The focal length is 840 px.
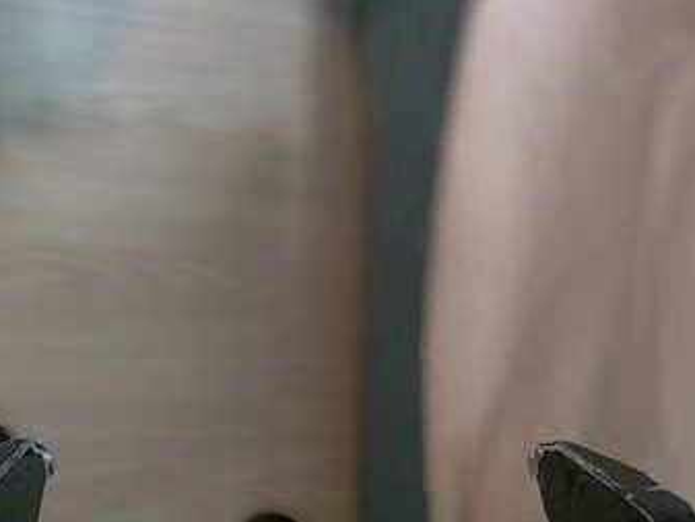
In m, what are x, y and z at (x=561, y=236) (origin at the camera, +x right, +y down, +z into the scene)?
(0.104, -0.012, 0.436)

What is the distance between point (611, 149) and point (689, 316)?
88 mm

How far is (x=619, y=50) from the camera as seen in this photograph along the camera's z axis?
426mm

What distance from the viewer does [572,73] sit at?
0.44m

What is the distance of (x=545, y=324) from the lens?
438mm

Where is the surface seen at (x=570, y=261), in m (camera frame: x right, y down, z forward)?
(0.108, 0.001, 0.432)

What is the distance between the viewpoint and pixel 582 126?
1.424 feet

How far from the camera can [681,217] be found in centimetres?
39.9

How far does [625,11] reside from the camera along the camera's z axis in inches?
16.75

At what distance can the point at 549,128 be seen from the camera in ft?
1.46

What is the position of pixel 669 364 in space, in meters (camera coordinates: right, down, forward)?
(0.142, 0.047, 0.394)

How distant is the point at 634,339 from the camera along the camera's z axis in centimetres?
40.7

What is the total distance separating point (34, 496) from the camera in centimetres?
10.1
